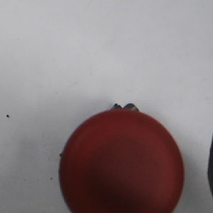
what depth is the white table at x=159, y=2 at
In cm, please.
18.8 cm.

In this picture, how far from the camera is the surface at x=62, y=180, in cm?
10.9 cm.

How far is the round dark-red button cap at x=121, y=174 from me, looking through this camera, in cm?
10.8 cm.

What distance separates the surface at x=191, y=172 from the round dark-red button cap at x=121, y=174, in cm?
8.9 cm.

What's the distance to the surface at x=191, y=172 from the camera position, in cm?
18.6 cm.

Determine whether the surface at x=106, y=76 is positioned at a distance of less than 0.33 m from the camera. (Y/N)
Y.

